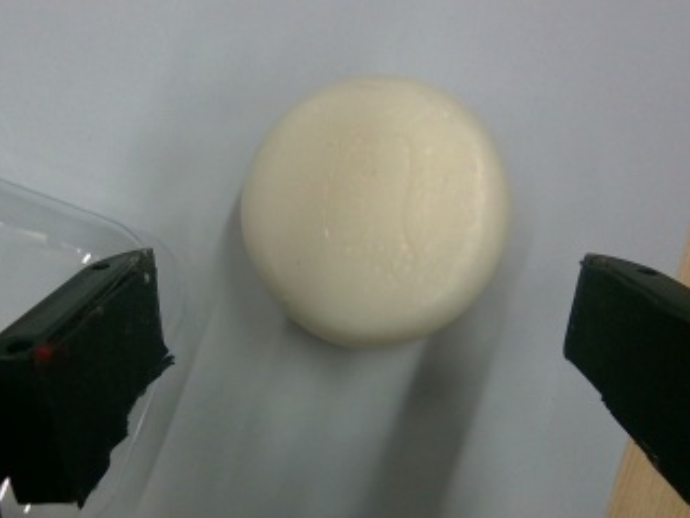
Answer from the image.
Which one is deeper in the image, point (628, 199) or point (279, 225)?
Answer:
That's point (628, 199).
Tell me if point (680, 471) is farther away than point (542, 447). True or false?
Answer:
False.
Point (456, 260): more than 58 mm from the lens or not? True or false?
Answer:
True.
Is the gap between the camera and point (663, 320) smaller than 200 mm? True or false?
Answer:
True.
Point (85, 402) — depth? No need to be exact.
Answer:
67 mm from the camera.
